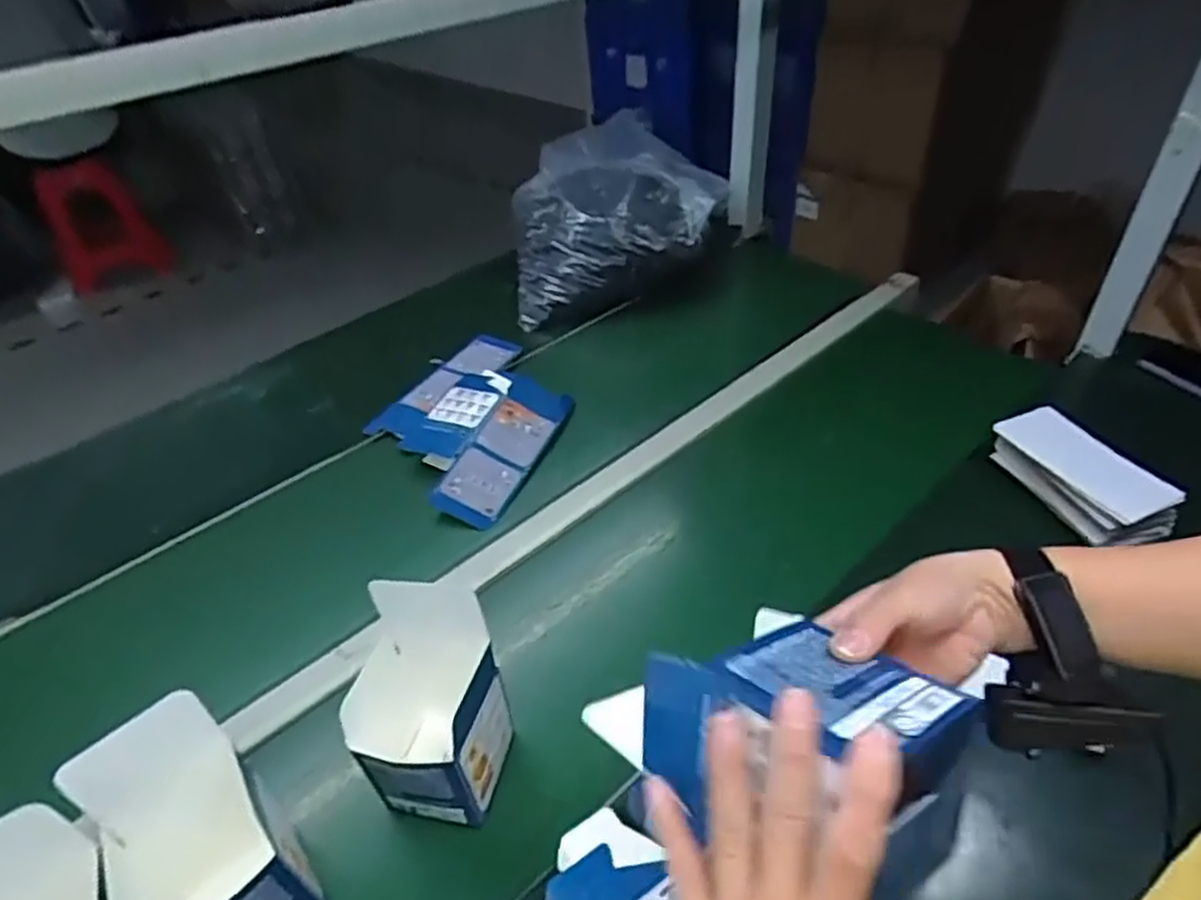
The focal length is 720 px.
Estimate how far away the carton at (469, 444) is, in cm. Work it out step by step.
Opposite edges: (443, 514), (564, 394)
Physical size ≈ 21.6 cm
Size in pixels = √((564 - 443)² + (514 - 394)²) = 170 px
Distance from the camera = focal length × physical size / size in pixels = 720 × 21.6 / 170 = 91.5 cm
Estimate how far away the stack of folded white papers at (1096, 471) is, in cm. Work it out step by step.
Opposite edges: (993, 424), (1168, 536)
Physical size ≈ 21.0 cm
Size in pixels = √((1168 - 993)² + (536 - 424)²) = 208 px
Distance from the camera = focal length × physical size / size in pixels = 720 × 21.0 / 208 = 72.7 cm
